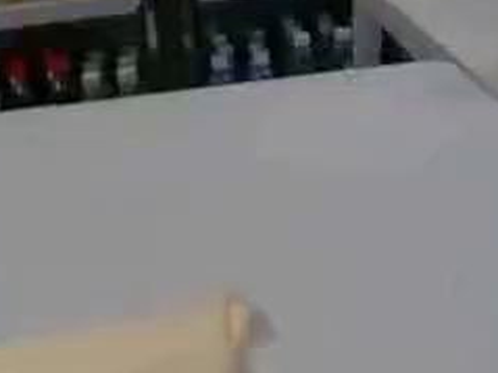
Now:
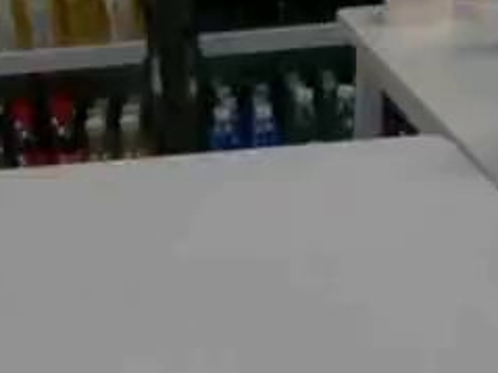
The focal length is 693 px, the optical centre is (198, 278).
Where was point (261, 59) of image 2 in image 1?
[257, 4]
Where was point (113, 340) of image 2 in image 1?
[130, 265]
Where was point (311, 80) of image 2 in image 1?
[307, 24]
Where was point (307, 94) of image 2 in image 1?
[304, 39]
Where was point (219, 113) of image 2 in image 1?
[217, 62]
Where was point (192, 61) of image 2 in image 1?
[187, 8]
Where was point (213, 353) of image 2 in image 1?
[230, 272]
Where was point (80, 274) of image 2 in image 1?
[92, 206]
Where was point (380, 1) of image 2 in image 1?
out of view
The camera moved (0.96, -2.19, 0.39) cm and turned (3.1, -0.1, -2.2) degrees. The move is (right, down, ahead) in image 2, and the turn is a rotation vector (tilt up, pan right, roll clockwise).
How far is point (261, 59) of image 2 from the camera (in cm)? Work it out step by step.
Same point in image 1: (257, 4)
Lens distortion: small
Without the rotation = (257, 4) rotated by (-3.1, 0.1, 2.2) degrees = (267, 49)
Disparity in y = 49 - 59 = -10 px
Pixels from centre = 49 - 278 = -229 px
Depth = (focal length · move down - pixels from centre · move ahead) / disparity = (693 · (-2.19) - (-229) · 0.39) / (-10) = (-1517.67 - (-89.31)) / (-10) = -1428.36 / (-10) = 142.8 cm
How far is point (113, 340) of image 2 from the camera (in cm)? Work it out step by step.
Same point in image 1: (130, 265)
Lens distortion: small
Without the rotation = (130, 265) rotated by (-3.1, 0.1, 2.2) degrees = (131, 300)
Disparity in y = 300 - 340 = -40 px
Pixels from centre = 300 - 278 = 22 px
Depth = (focal length · move down - pixels from centre · move ahead) / disparity = (693 · (-2.19) - 22 · 0.39) / (-40) = (-1517.67 - 8.58) / (-40) = -1526.25 / (-40) = 38.2 cm
